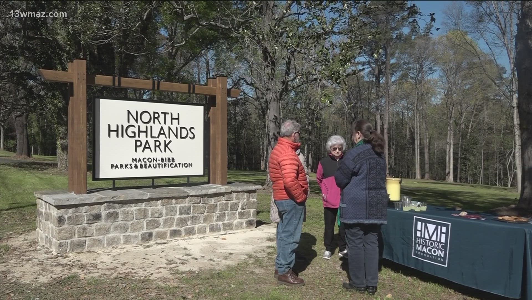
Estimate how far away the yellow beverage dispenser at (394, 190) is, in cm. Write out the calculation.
Edge pixels: (393, 177), (393, 201)
Real size ≈ 31.2 cm
Apparent size = 201 - 177 = 24 px
Focal length ≈ 410 px
Distance from the camera = focal length * real size / apparent size = 410 * 31.2 / 24 = 533.0 cm
